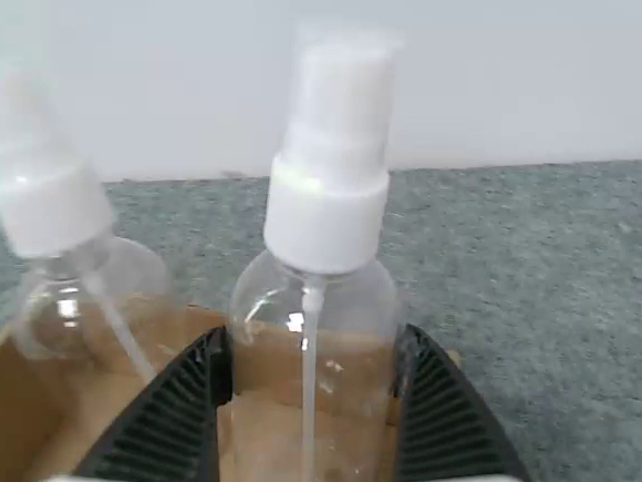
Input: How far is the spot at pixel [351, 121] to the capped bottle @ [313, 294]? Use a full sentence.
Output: The straight-line distance between the spot at pixel [351, 121] and the capped bottle @ [313, 294] is 4.0 centimetres.
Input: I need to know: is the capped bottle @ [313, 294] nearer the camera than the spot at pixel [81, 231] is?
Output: yes
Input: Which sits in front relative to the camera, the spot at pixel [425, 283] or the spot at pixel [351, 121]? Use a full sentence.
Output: In the comparison between the spot at pixel [425, 283] and the spot at pixel [351, 121], the closer to the camera is the spot at pixel [351, 121].
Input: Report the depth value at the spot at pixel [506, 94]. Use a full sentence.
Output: The distance from the camera to the spot at pixel [506, 94] comes out to 32.1 centimetres.
